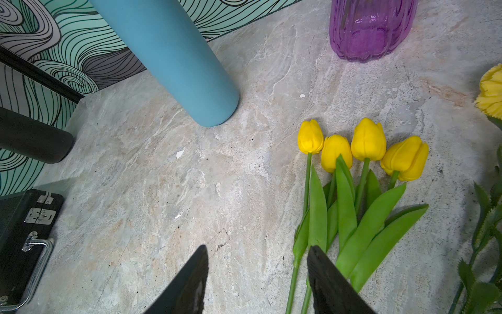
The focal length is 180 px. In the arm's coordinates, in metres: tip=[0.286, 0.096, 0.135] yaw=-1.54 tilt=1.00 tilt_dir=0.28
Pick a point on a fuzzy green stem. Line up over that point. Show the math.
Fuzzy green stem: at (309, 156)
Going straight down, the gripper lands at: (296, 256)
Gap right in the image ~ 0.029 m
Gap up in the image ~ 0.109 m
Image right, in the arm's axes = (cos(yaw), sin(yaw)) = (cos(-1.54), sin(-1.54)) = (0.031, -1.000)
Image up, in the arm's axes = (-sin(yaw), cos(yaw)) = (1.000, 0.031)
Move = gap right * image right + gap up * image up = 0.029 * (0.031, -1.000) + 0.109 * (1.000, 0.031) = (0.110, -0.026) m
Target = tip + move = (0.286, 0.096) + (0.110, -0.026) = (0.396, 0.070) m
Length of the move = sqrt(0.110**2 + (-0.026)**2) = 0.113 m
Already lined up (within 0.02 m)? 0.113 >= 0.02, so no
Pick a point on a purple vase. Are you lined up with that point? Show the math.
Purple vase: at (370, 25)
Going straight down, the gripper lands at: (296, 256)
Gap right in the image ~ 0.130 m
Gap up in the image ~ 0.249 m
Image right, in the arm's axes = (cos(yaw), sin(yaw)) = (cos(-1.54), sin(-1.54)) = (0.031, -1.000)
Image up, in the arm's axes = (-sin(yaw), cos(yaw)) = (1.000, 0.031)
Move = gap right * image right + gap up * image up = 0.130 * (0.031, -1.000) + 0.249 * (1.000, 0.031) = (0.253, -0.122) m
Target = tip + move = (0.286, 0.096) + (0.253, -0.122) = (0.539, -0.026) m
Length of the move = sqrt(0.253**2 + (-0.122)**2) = 0.281 m
Lined up (within 0.02 m)? 0.281 >= 0.02, so no
